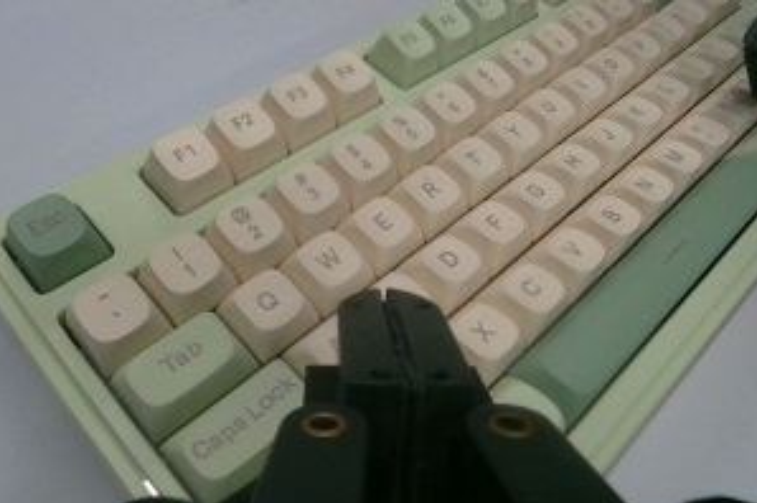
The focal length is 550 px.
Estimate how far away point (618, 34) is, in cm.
20.3
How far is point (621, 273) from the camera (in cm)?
14.3
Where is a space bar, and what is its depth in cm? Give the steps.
Location: (570, 364)
Edge pixels: (625, 256), (677, 301)
Size in the image = √((677 - 625)² + (301 - 256)²) = 69 px
Physical size ≈ 1.7 cm
Depth = focal length · physical size / size in the image = 550 · 1.7 / 69 = 13.6 cm
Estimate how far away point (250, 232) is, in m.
0.134
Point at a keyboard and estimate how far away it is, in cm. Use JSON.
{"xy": [524, 161], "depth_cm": 16.4}
